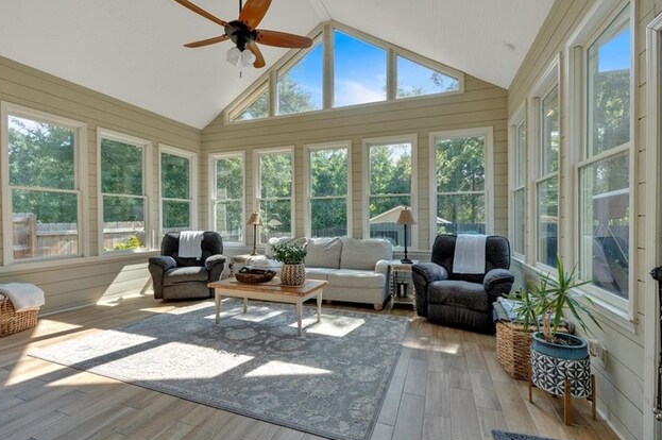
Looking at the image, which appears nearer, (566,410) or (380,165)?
(566,410)

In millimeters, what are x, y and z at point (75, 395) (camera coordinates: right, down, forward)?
(-1788, 1232, 2272)

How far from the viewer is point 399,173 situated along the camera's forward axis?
527cm

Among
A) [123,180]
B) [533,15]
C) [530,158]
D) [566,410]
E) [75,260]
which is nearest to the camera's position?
[566,410]

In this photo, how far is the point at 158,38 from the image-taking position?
4.45m

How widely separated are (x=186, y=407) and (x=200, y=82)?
5.11 metres

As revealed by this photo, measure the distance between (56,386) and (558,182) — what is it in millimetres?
4314

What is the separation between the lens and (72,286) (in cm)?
441

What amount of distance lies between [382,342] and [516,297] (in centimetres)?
138

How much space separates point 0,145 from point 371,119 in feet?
15.9

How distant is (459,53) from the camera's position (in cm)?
424

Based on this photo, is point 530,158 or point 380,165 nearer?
point 530,158

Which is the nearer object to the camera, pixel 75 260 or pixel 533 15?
pixel 533 15

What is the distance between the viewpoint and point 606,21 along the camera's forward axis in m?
2.13

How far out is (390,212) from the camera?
4.86 metres

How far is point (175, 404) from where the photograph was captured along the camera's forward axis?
2175 millimetres

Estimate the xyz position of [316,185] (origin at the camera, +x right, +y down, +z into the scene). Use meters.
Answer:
(-0.27, -0.62, 5.79)

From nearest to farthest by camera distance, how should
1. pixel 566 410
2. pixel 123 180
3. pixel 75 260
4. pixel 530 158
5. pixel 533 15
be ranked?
pixel 566 410 < pixel 533 15 < pixel 530 158 < pixel 75 260 < pixel 123 180

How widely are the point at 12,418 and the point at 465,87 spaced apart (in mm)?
5842

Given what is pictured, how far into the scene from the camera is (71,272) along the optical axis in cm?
441

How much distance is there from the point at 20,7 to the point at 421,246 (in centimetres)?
564

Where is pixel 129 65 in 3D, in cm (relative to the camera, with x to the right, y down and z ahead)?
(-290, -222, 461)

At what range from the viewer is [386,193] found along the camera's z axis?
5.33 m
